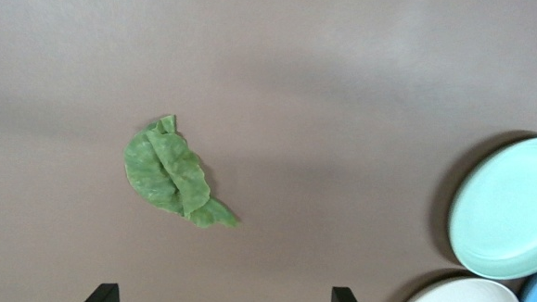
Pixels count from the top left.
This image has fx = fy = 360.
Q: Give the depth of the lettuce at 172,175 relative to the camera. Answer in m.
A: 0.394 metres
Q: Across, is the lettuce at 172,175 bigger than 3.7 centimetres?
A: yes
